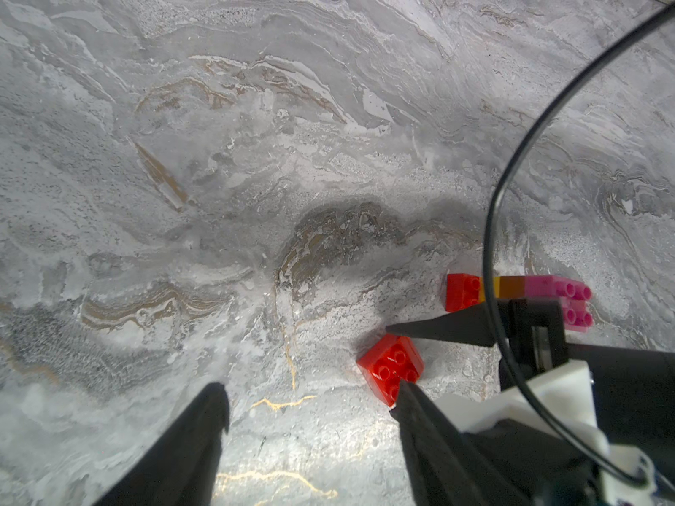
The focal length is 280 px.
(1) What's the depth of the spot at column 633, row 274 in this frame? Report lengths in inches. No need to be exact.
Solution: ~15 in
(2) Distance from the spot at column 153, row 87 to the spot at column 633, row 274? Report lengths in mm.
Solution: ~531 mm
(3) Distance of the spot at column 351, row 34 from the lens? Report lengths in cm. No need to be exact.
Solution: ~25 cm
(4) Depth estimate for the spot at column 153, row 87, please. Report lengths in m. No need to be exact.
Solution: ~0.18 m
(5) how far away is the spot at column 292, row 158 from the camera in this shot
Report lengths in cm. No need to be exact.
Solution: ~22 cm
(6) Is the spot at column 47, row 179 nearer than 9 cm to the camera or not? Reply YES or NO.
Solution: NO
